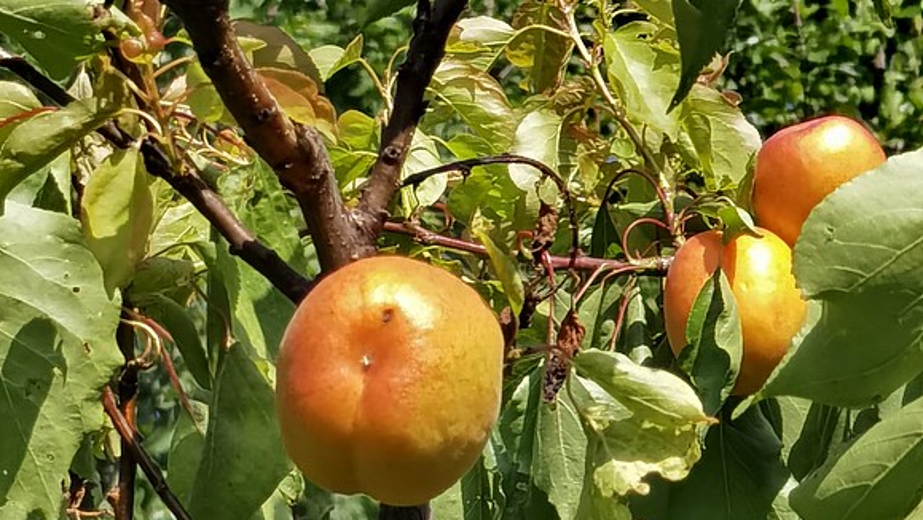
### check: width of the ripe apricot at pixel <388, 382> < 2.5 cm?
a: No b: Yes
a

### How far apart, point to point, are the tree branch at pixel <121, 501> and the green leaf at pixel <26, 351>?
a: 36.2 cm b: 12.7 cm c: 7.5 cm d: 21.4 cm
b

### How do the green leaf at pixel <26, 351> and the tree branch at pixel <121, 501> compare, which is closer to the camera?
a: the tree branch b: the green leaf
b

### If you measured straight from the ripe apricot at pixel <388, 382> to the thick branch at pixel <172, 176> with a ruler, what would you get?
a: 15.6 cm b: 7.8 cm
b

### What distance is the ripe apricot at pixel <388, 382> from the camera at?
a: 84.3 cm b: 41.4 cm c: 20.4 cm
b

